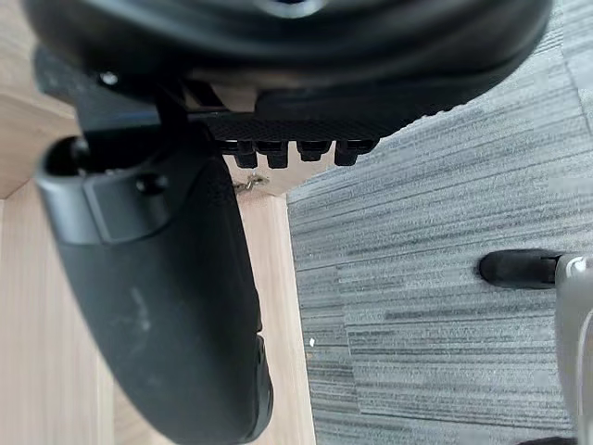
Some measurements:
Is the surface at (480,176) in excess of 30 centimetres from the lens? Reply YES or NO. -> YES.
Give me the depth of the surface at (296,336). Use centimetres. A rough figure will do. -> 68
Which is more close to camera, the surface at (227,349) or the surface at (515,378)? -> surface at (227,349)
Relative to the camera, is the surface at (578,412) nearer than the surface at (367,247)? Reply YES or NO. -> YES.
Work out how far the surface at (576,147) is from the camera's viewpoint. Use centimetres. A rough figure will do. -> 47
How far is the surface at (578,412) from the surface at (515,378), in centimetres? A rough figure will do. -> 35
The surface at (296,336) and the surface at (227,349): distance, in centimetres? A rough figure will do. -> 66
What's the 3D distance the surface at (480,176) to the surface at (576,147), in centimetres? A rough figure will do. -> 15
